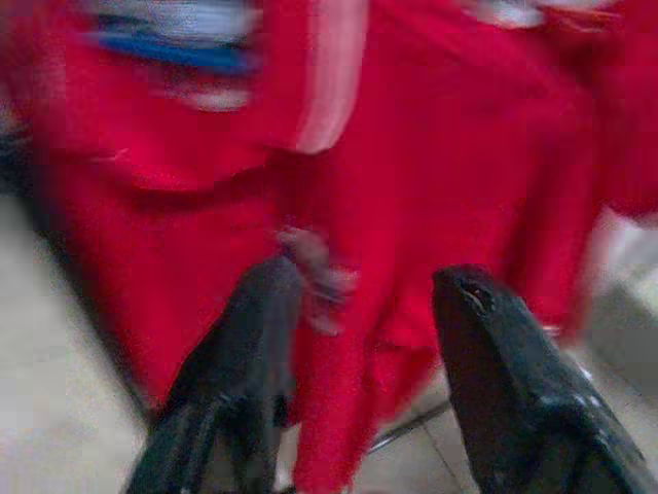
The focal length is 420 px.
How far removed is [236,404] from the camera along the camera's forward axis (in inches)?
2.41

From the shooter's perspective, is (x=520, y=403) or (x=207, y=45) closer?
(x=520, y=403)

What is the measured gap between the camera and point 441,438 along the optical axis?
83.9 cm

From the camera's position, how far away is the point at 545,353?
65mm

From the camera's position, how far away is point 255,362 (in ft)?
0.214

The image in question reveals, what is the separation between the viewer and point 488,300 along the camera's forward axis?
7.6cm

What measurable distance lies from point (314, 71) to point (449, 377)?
16.1 cm

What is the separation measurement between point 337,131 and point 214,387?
0.176 metres

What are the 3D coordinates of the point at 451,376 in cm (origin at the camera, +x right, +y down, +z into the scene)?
(2.6, 2.8, 9.1)

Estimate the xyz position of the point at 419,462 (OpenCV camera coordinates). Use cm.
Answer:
(17.1, 42.5, 81.9)

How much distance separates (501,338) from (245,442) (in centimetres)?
4.4

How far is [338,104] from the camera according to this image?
0.210 meters

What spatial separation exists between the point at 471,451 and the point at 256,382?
4.4 centimetres

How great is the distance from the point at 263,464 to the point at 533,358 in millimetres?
47

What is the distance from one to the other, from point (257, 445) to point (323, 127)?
0.174m

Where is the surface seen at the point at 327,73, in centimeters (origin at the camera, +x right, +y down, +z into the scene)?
(-0.3, -8.3, 20.1)

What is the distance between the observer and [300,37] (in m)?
0.195

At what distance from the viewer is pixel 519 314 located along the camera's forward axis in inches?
2.88

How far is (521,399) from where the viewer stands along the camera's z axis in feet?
0.201
